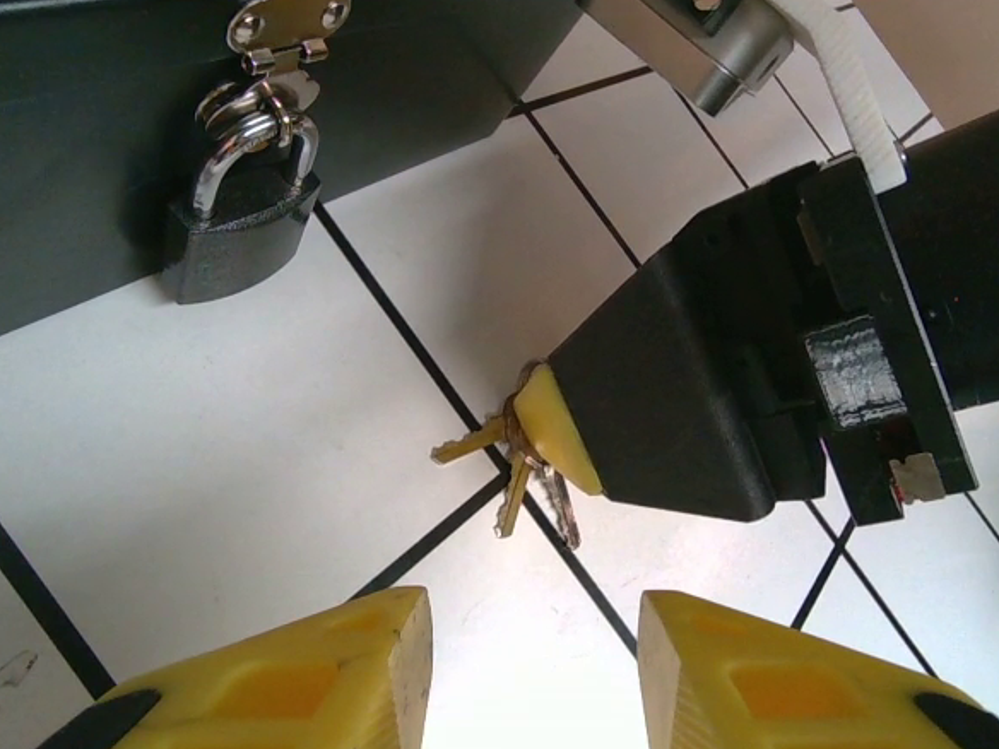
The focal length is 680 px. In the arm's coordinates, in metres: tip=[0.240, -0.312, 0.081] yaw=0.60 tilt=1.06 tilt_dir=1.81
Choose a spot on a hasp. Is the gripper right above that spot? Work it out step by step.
Hasp: pixel (286, 17)
Where the gripper would land: (358, 662)
Error right in the picture: about -0.050 m
Error up in the picture: about 0.084 m
Picture right, in the arm's axes = (cos(yaw), sin(yaw)) = (cos(0.60), sin(0.60)) = (0.825, 0.565)
Picture up, in the arm's axes = (-sin(yaw), cos(yaw)) = (-0.565, 0.825)
Move = error right * picture right + error up * picture up = -0.050 * (0.825, 0.565) + 0.084 * (-0.565, 0.825) = (-0.089, 0.041) m
New position = tip + move = (0.240, -0.312) + (-0.089, 0.041) = (0.151, -0.271) m
Length of the move = sqrt((-0.089)^2 + 0.041^2) = 0.098 m
Lined up (within 0.02 m)? 0.098 >= 0.02, so no
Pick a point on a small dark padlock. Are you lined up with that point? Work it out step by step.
Small dark padlock: pixel (235, 233)
Where the gripper would land: (358, 662)
Error right in the picture: about -0.047 m
Error up in the picture: about 0.076 m
Picture right, in the arm's axes = (cos(yaw), sin(yaw)) = (cos(0.60), sin(0.60)) = (0.825, 0.565)
Picture up, in the arm's axes = (-sin(yaw), cos(yaw)) = (-0.565, 0.825)
Move = error right * picture right + error up * picture up = -0.047 * (0.825, 0.565) + 0.076 * (-0.565, 0.825) = (-0.082, 0.036) m
New position = tip + move = (0.240, -0.312) + (-0.082, 0.036) = (0.158, -0.276) m
Length of the move = sqrt((-0.082)^2 + 0.036^2) = 0.090 m
Lined up (within 0.02 m)? 0.090 >= 0.02, so no
